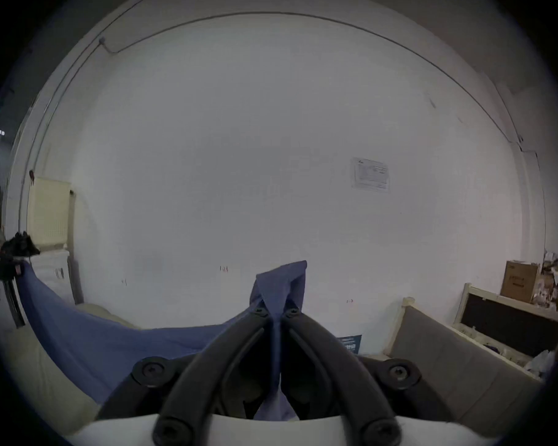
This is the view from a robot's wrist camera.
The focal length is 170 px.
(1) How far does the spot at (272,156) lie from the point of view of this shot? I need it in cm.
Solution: 74.8 cm.
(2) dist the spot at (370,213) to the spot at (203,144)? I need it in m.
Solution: 0.867 m.
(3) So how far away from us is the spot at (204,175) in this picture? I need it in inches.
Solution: 28.9 in.
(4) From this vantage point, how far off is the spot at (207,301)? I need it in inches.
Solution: 28.3 in.
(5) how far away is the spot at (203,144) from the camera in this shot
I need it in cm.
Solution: 73.7 cm.
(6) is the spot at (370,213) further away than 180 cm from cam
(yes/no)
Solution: No.
